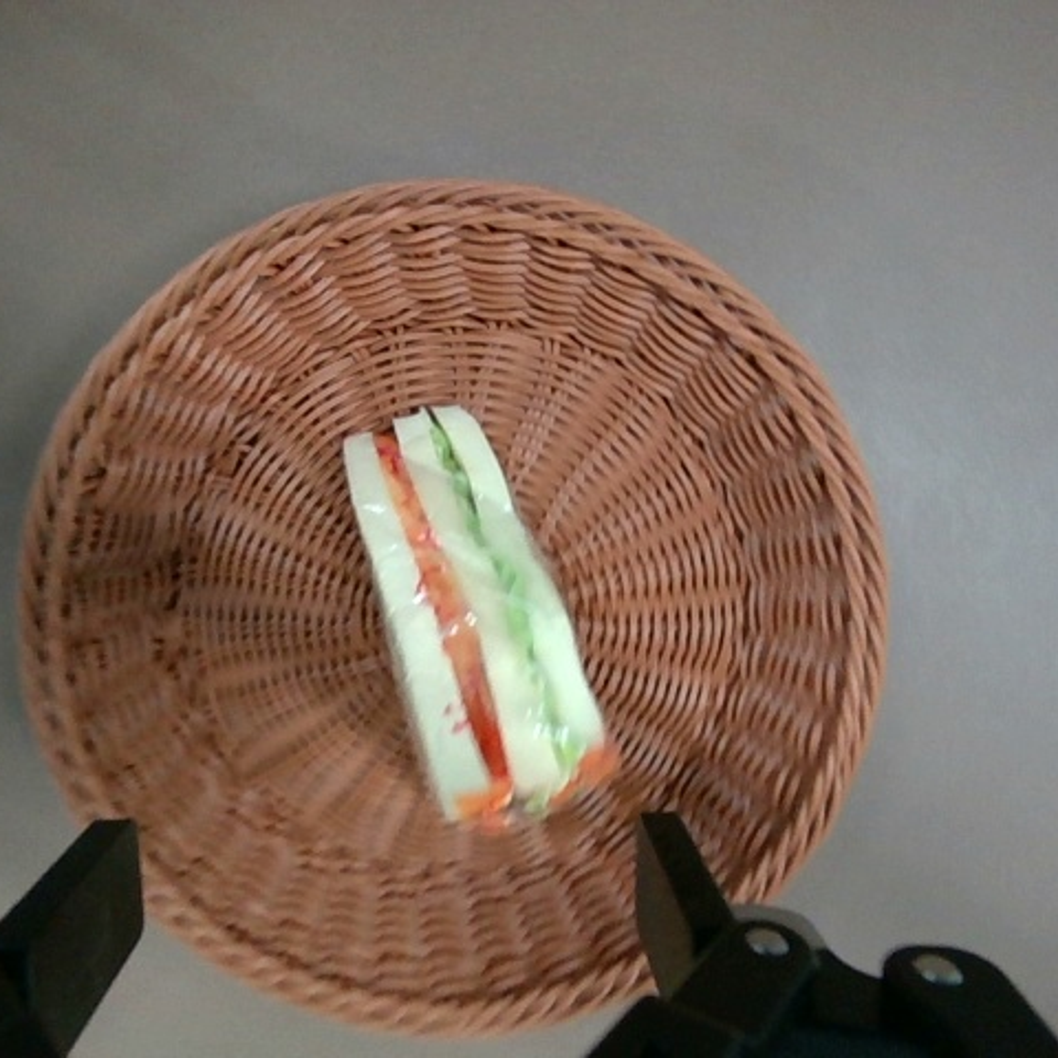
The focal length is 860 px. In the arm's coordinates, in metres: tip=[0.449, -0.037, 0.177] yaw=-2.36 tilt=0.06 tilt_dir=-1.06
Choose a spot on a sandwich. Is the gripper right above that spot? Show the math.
Sandwich: at (466, 622)
Going straight down, the gripper lands at: (452, 721)
Error right in the picture: about 0.003 m
Error up in the picture: about 0.021 m
Picture right, in the arm's axes = (cos(yaw), sin(yaw)) = (cos(-2.36), sin(-2.36)) = (-0.710, -0.704)
Picture up, in the arm's axes = (-sin(yaw), cos(yaw)) = (0.704, -0.710)
Move = error right * picture right + error up * picture up = 0.003 * (-0.710, -0.704) + 0.021 * (0.704, -0.710) = (0.013, -0.017) m
Target = tip + move = (0.449, -0.037) + (0.013, -0.017) = (0.462, -0.054) m
Distance to move = sqrt(0.013^2 + (-0.017)^2) = 0.021 m
Lined up (within 0.02 m)? 0.021 >= 0.02, so no
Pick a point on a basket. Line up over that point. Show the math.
Basket: at (234, 441)
Going straight down, the gripper lands at: (452, 721)
Error right in the picture: about -0.084 m
Error up in the picture: about 0.073 m
Picture right, in the arm's axes = (cos(yaw), sin(yaw)) = (cos(-2.36), sin(-2.36)) = (-0.710, -0.704)
Picture up, in the arm's axes = (-sin(yaw), cos(yaw)) = (0.704, -0.710)
Move = error right * picture right + error up * picture up = -0.084 * (-0.710, -0.704) + 0.073 * (0.704, -0.710) = (0.111, 0.007) m
Target = tip + move = (0.449, -0.037) + (0.111, 0.007) = (0.560, -0.030) m
Distance to move = sqrt(0.111^2 + 0.007^2) = 0.111 m
Already lined up (within 0.02 m)? 0.111 >= 0.02, so no
